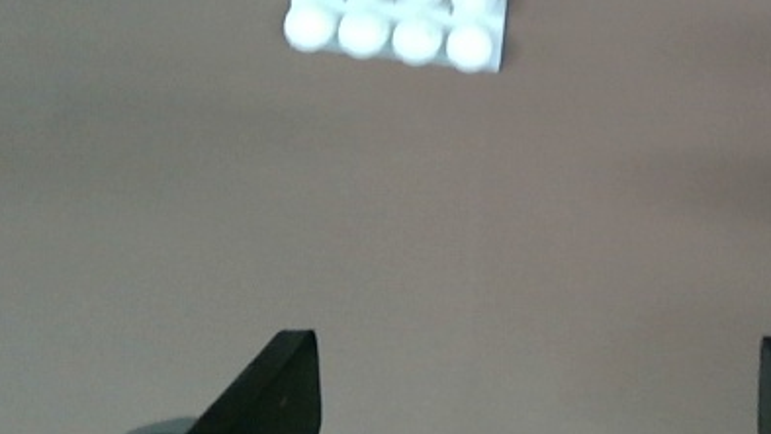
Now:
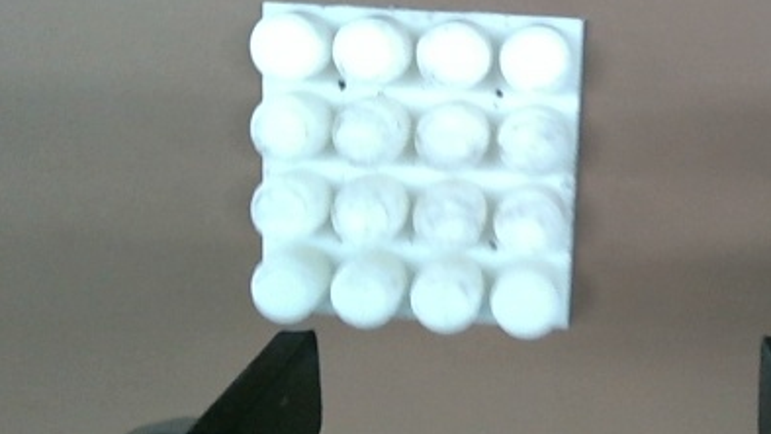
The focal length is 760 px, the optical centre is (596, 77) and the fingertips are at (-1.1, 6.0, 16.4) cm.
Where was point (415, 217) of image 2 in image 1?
out of view
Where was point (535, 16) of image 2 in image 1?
out of view
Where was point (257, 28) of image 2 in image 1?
out of view
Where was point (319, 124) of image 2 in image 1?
out of view
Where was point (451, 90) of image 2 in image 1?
out of view
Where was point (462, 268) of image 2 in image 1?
[428, 22]
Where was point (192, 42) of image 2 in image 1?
out of view
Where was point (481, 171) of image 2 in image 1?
out of view
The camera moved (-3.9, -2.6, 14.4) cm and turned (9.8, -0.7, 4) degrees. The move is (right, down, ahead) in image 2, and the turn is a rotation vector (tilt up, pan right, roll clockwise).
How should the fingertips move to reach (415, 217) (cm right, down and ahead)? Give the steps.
Same point in image 1: out of view, so can't triangulate
Estimated depth ~ 30.0 cm
Right of the camera = (x - centre x) * depth / focal length = (415 - 596) * 30.0 / 760 = -7.1 cm
Down from the camera = (y - centre y) * depth / focal length = (217 - 77) * 30.0 / 760 = 5.5 cm
Offset = (right, down, depth) - fingertips = (-7.1, 5.5, 30.0) - (-1.1, 6.0, 16.4) = (-6.0, -0.5, 13.6) cm
Is that point where the fingertips would close? no
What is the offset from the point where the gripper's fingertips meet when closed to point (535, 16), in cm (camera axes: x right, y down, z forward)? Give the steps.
Same point in image 1: out of view, so can't triangulate
Estimated depth ~ 30.3 cm
Right of the camera = (x - centre x) * depth / focal length = (535 - 596) * 30.3 / 760 = -2.4 cm
Down from the camera = (y - centre y) * depth / focal length = (16 - 77) * 30.3 / 760 = -2.4 cm
Offset = (right, down, depth) - fingertips = (-2.4, -2.4, 30.3) - (-1.1, 6.0, 16.4) = (-1.3, -8.4, 13.9) cm
Is that point where the fingertips would close? no
